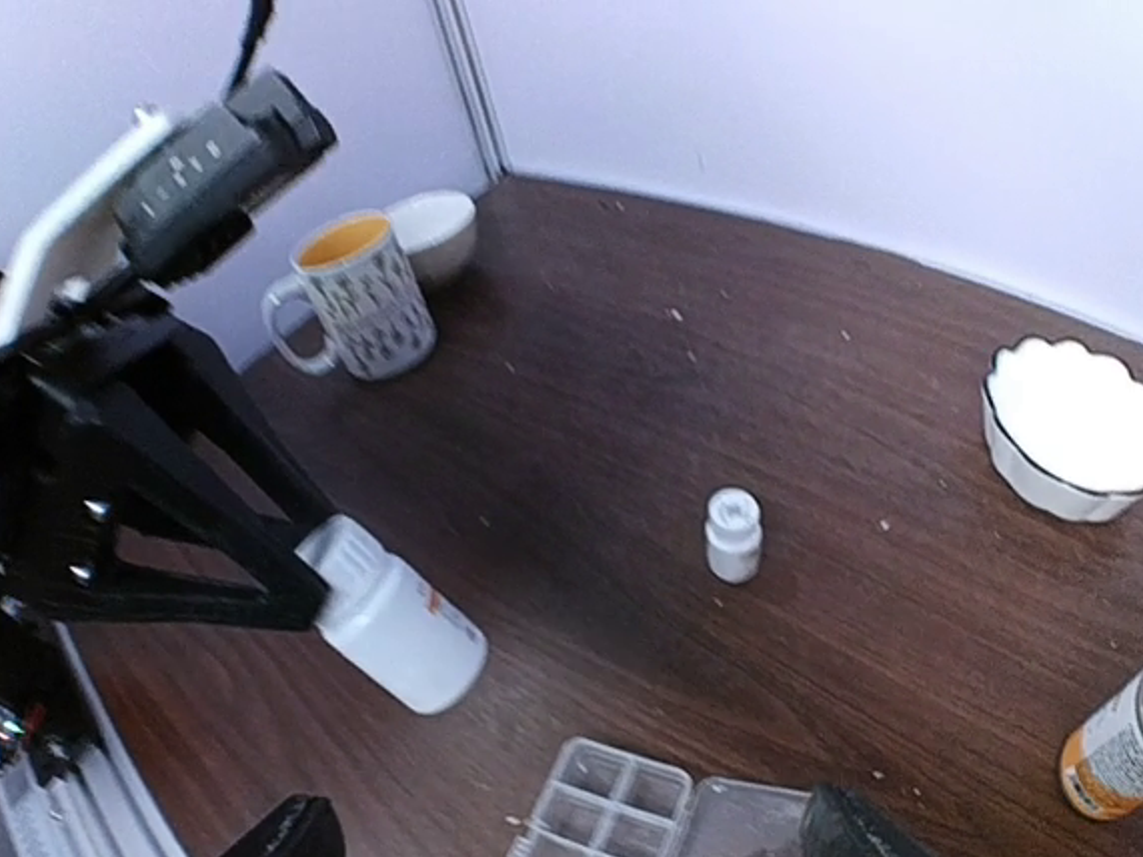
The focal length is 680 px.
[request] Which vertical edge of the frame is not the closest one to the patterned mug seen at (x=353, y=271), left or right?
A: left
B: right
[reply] B
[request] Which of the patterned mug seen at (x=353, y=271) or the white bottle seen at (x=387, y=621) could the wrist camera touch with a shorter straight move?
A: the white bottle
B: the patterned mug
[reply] A
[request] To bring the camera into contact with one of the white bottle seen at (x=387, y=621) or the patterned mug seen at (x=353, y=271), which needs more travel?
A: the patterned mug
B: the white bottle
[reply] A
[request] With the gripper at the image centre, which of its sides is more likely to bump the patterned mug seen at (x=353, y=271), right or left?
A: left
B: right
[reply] A
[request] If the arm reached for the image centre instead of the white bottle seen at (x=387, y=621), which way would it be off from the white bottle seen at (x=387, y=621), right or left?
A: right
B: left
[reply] A
